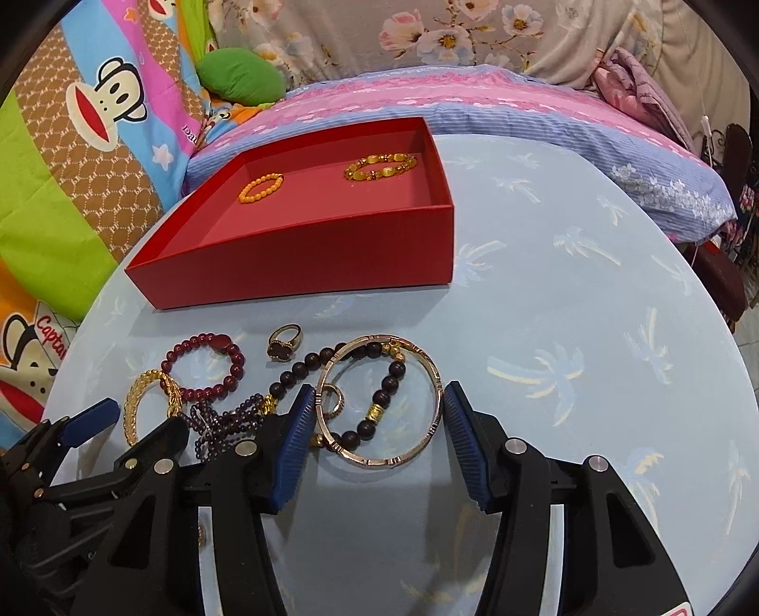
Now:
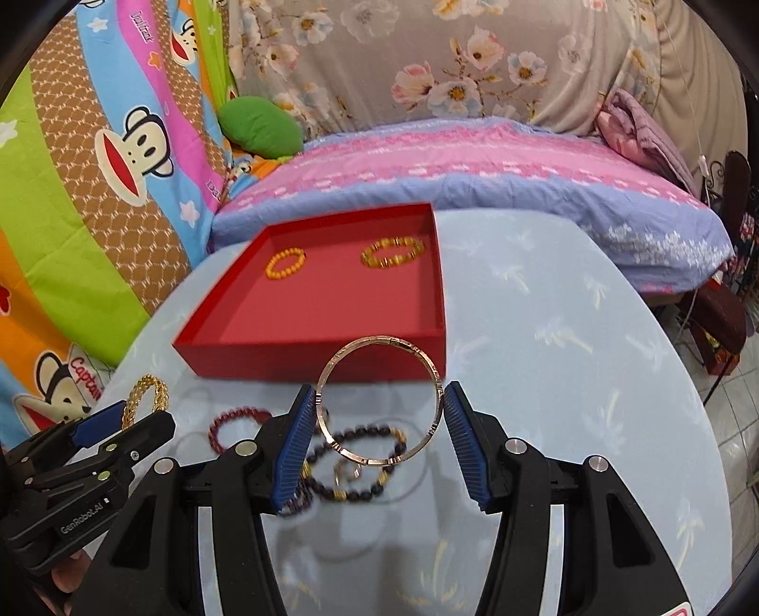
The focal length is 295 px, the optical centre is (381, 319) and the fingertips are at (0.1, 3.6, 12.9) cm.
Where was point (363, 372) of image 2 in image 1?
[349, 274]
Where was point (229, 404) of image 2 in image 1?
[187, 334]
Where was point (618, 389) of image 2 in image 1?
[654, 308]
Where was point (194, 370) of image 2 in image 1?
[152, 302]
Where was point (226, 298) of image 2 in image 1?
[192, 222]
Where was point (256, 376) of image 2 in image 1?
[220, 298]
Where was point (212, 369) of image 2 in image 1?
[172, 297]
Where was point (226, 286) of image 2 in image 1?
[194, 209]
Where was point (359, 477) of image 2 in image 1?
[342, 411]
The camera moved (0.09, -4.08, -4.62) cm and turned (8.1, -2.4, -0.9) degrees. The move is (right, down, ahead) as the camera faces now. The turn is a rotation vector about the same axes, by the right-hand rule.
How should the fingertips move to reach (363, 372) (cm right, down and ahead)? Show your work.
Same point in image 1: (349, 274)
Lens distortion: small
With the camera's turn undone = (349, 274) rotated by (-8.1, 2.4, 0.9) degrees = (362, 316)
Parallax in y = 316 − 372 = -56 px
Pixels from centre = 316 − 319 = -3 px
Depth = (focal length × move down − pixels from centre × move ahead) / parallax = (295 × (-4.08) − (-3) × (-4.62)) / (-56) = (-1203.6 − 13.86) / (-56) = -1217.46 / (-56) = 21.7 cm
Right of the camera = (x − centre x) × depth / focal length = (363 − 381) × 21.7 / 295 = -1.3 cm
Down from the camera = (y − centre y) × depth / focal length = (372 − 319) × 21.7 / 295 = 3.9 cm
From the fingertips = (right, down, depth) − fingertips = (-1.3, 3.9, 21.7) − (0.1, 3.6, 12.9) = (-1.4, 0.3, 8.8) cm
Between the fingers? no
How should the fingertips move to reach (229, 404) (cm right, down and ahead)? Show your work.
Same point in image 1: (187, 334)
Lens distortion: too large to triangulate
Depth by eye ≈ 22.7 cm
Right of the camera ≈ -13.4 cm
Down from the camera ≈ 7.5 cm
From the fingertips = (right, down, depth) − fingertips = (-13.4, 7.5, 22.7) − (0.1, 3.6, 12.9) = (-13.5, 3.9, 9.8) cm
Between the fingers? no
